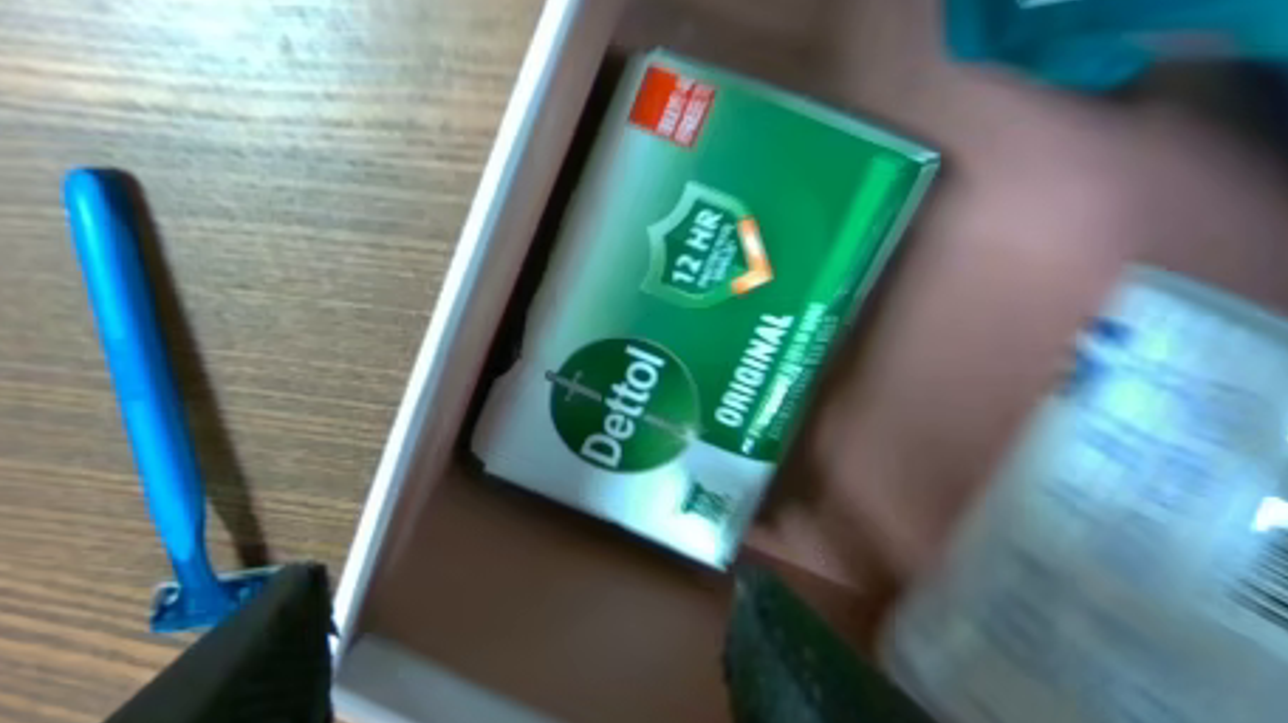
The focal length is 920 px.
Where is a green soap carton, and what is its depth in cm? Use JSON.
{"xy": [744, 199], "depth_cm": 15.9}
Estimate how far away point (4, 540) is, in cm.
23.8
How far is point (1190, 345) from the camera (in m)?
0.13
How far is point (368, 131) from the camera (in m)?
0.20
